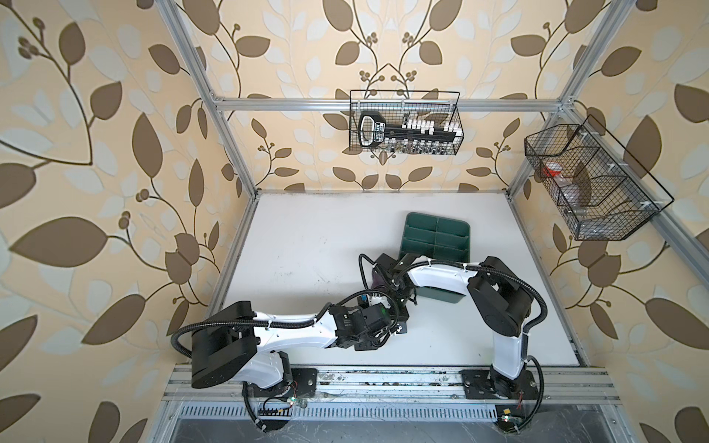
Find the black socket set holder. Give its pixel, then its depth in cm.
(414, 136), 84.6 cm
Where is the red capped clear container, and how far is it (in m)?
(551, 168), 0.821 m
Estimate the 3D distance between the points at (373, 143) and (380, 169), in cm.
28.8
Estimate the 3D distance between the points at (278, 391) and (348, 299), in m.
0.263
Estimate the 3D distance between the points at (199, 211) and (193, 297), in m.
0.275
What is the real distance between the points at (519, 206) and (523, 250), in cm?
27.3
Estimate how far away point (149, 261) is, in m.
0.687
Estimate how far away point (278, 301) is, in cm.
78.4
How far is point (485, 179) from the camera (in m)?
1.210
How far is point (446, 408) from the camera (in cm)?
71.5
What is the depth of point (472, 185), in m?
1.242
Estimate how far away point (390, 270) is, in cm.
75.4
